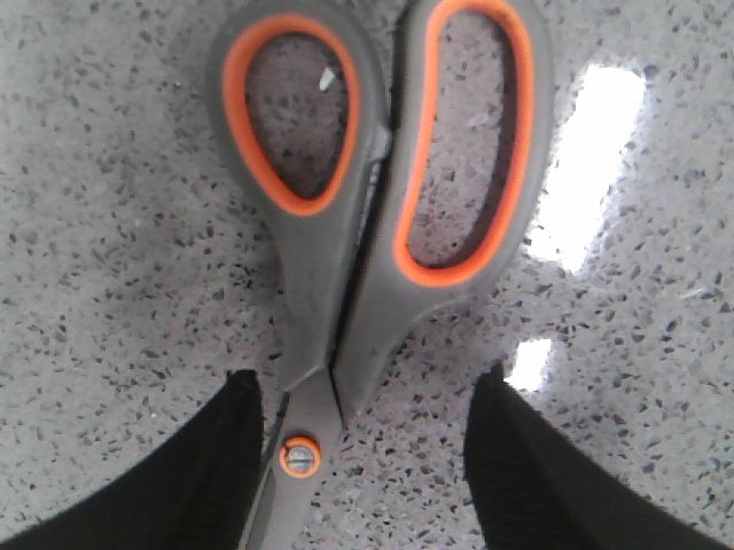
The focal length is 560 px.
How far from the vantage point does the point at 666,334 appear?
0.138 meters

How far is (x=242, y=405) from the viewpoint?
0.095 m

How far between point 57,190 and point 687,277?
0.157 meters

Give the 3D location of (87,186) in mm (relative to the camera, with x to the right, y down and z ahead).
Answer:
(-71, -17, 145)

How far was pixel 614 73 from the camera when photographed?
0.128 m

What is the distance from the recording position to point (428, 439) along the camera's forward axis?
14.9 centimetres

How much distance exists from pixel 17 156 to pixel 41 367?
57 mm

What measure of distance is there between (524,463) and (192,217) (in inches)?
3.88

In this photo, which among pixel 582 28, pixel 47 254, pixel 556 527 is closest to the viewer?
pixel 556 527

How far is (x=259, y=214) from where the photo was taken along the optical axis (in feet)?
0.459

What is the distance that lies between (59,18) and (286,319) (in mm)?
91

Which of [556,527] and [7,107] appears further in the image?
[7,107]

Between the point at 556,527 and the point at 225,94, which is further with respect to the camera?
the point at 225,94

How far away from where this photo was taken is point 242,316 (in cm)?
14.8

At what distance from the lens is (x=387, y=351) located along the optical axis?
13.5 cm

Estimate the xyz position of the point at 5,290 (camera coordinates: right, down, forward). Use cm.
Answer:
(-9.7, 1.0, 15.2)

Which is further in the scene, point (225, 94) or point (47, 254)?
point (47, 254)

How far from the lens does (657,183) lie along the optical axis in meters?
0.132

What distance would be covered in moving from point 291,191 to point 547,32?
6.9 centimetres

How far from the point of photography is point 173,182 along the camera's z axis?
0.142 metres

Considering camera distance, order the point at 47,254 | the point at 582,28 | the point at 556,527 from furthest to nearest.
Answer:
the point at 47,254 > the point at 582,28 > the point at 556,527

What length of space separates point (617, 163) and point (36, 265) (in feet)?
0.485

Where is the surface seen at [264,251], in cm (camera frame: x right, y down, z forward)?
(-2.6, 0.0, 14.4)
